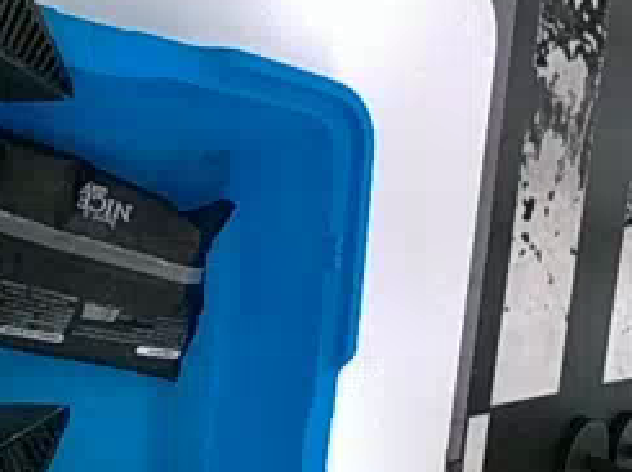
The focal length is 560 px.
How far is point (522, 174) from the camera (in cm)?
171.9
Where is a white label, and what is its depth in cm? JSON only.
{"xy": [11, 331], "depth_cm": 21.1}
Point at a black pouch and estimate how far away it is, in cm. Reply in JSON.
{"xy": [47, 266], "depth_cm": 21.3}
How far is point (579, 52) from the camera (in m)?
1.822
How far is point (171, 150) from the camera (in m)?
0.270
